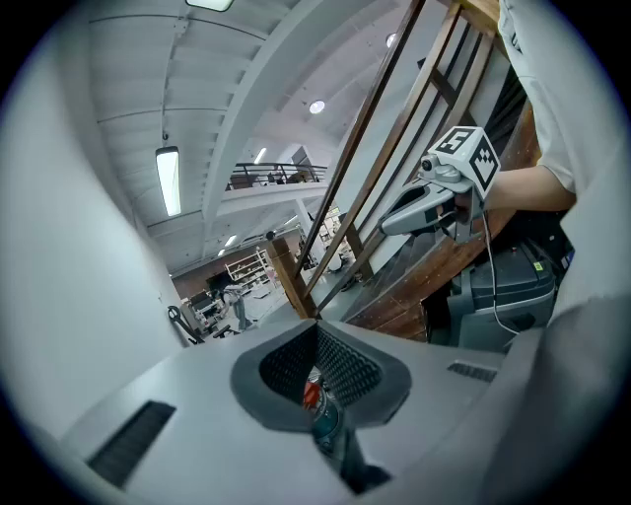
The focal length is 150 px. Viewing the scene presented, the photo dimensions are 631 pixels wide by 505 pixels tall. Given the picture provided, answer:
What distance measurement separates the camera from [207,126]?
100.7cm

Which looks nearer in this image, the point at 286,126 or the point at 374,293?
the point at 374,293

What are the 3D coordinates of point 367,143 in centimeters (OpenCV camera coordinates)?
(73.2, -148.9, 177.1)

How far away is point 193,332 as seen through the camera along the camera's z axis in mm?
1338

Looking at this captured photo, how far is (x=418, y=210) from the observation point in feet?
0.55

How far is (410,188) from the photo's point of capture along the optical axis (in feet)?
0.68

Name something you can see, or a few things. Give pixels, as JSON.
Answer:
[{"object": "vacuum", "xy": [314, 396]}]

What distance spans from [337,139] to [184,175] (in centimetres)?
626.7

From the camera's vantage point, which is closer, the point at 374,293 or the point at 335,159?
the point at 374,293

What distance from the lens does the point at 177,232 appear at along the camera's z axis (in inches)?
108.17

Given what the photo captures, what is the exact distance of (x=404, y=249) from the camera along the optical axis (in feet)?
5.55

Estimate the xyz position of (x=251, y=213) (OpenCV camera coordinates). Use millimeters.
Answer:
(-1940, -1094, 4290)

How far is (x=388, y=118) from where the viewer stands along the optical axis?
1447 mm

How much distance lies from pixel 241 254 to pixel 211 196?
15.753ft

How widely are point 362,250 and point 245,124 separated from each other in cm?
230.7

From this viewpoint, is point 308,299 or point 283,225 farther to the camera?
point 283,225

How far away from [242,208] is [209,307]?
3799 mm

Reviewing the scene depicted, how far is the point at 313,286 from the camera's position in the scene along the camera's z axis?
50.05 inches
